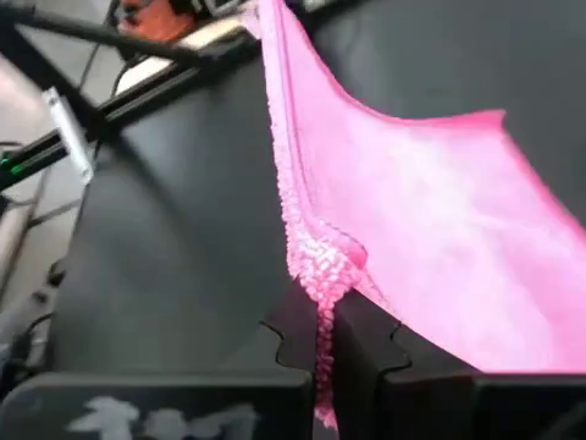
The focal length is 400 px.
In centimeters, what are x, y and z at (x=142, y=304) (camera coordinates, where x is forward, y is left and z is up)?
(39.1, 15.2, -8.6)

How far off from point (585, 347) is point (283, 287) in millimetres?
207

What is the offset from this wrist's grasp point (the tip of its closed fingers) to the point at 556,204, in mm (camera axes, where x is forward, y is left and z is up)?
(177, -180, 30)

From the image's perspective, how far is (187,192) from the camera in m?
0.46

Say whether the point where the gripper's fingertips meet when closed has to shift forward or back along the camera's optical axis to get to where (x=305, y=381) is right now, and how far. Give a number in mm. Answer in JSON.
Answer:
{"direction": "back", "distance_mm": 74}

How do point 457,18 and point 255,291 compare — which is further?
point 457,18

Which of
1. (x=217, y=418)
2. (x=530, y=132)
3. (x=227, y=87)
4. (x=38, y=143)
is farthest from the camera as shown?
(x=38, y=143)

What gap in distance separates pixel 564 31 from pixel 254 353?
0.44 m

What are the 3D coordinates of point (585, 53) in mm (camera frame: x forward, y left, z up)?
(343, -247, 141)

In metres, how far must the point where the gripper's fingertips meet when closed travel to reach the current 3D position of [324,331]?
0.02

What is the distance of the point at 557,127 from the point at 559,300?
0.481 feet

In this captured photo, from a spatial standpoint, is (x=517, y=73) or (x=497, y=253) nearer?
(x=497, y=253)

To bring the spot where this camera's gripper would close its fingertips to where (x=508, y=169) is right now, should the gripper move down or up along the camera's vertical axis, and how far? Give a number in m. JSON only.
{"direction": "up", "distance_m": 0.058}

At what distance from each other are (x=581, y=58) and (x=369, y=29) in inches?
8.97

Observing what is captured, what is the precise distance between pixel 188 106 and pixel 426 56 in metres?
0.32

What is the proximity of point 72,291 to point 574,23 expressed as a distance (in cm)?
57.7

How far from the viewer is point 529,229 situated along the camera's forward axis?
0.909ft

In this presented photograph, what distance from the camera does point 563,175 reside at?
0.969ft

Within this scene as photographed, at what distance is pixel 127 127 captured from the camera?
60.2 cm

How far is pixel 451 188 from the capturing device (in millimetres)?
312

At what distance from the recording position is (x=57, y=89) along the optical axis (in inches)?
23.07

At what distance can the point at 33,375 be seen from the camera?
39.4 centimetres

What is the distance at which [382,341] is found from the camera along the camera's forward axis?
0.07 meters

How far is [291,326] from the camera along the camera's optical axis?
0.237 feet

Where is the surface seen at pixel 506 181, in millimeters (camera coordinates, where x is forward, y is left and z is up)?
(302, -160, 29)

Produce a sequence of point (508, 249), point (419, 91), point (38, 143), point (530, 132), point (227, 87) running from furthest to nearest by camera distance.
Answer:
point (38, 143) → point (227, 87) → point (419, 91) → point (530, 132) → point (508, 249)

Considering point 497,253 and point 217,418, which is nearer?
point 217,418
